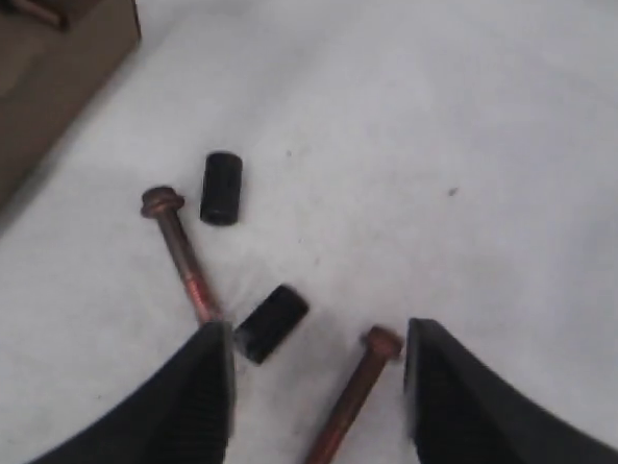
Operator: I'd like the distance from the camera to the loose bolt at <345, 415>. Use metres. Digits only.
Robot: 0.198
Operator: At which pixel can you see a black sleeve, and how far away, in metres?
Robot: <273, 321>, 0.202 m
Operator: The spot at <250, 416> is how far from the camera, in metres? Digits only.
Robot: 0.205
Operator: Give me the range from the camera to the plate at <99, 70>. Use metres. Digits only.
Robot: not in view
